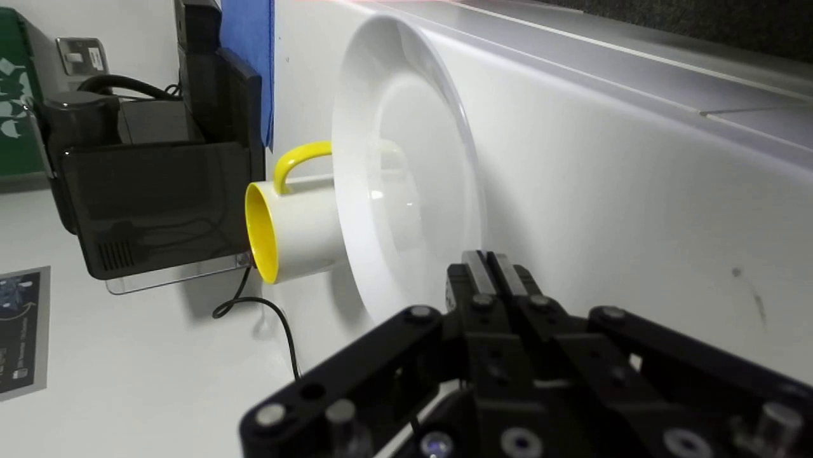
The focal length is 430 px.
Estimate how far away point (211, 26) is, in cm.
71.0
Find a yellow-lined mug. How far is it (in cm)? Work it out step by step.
Position in the image: (292, 218)
Edges: (284, 154), (301, 275)
Span in pixels = sqrt((301 - 284)^2 + (275 - 154)^2) = 122 px
Physical span: about 9.1 cm
Depth = focal length * physical span / span in pixels = 430 * 9.1 / 122 = 32.1 cm
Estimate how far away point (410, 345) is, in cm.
10.6
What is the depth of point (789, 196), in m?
0.142
